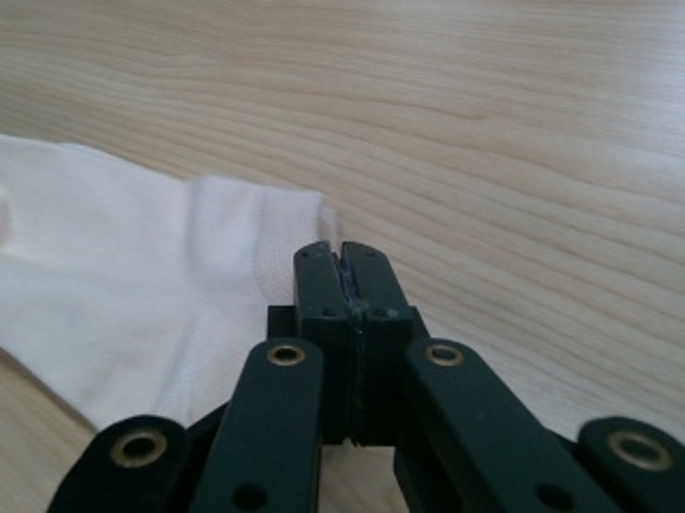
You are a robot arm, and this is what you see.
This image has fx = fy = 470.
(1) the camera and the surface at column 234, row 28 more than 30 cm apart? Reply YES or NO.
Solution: NO
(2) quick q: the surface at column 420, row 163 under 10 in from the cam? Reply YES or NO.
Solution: YES
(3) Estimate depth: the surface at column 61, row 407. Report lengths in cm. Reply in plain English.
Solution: The distance between the lens and the surface at column 61, row 407 is 12.8 cm.
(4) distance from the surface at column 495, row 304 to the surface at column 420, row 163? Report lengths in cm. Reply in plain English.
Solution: The distance separating the surface at column 495, row 304 and the surface at column 420, row 163 is roughly 5.9 cm.
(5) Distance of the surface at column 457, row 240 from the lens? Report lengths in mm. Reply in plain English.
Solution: The camera is separated from the surface at column 457, row 240 by 148 mm.
